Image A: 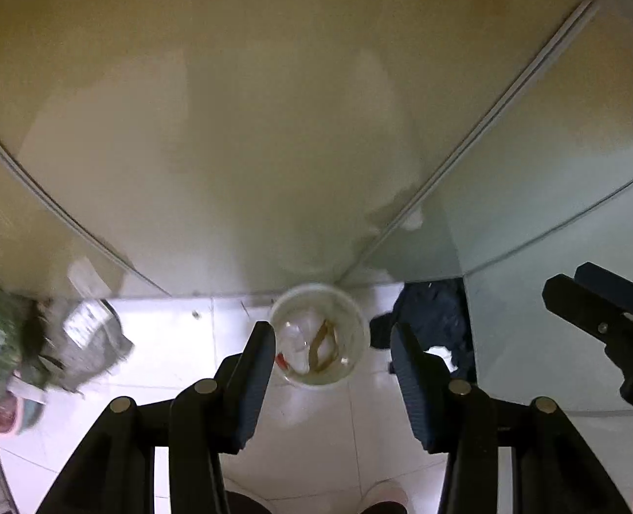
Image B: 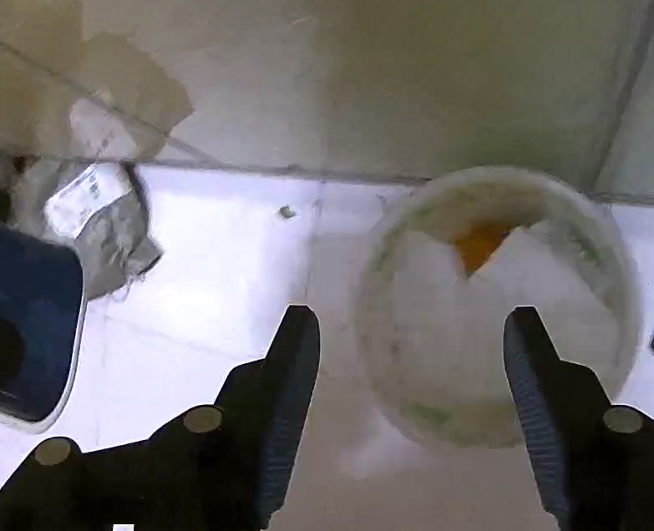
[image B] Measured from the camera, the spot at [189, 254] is 23 inches away.
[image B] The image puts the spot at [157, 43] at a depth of 7 inches.
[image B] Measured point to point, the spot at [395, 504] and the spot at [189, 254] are 14 inches apart.
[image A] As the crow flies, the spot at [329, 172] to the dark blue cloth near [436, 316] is 21 inches.
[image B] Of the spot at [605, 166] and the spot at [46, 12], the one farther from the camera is the spot at [605, 166].
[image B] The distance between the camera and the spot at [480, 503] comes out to 16 inches.
